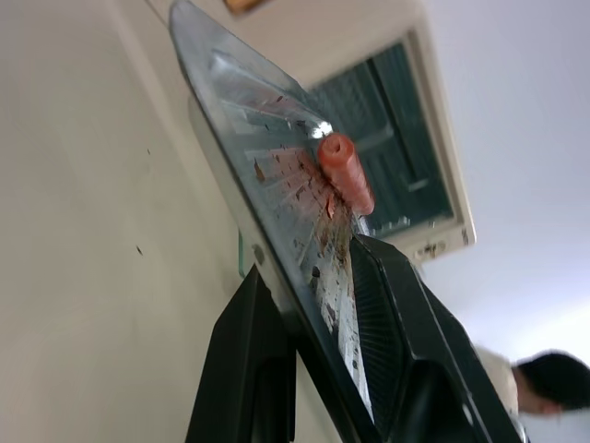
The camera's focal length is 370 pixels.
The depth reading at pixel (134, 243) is 6.6 inches.
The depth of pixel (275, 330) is 2.6 inches.
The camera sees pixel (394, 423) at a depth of 2.4 inches.
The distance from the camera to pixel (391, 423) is 2.4 inches.
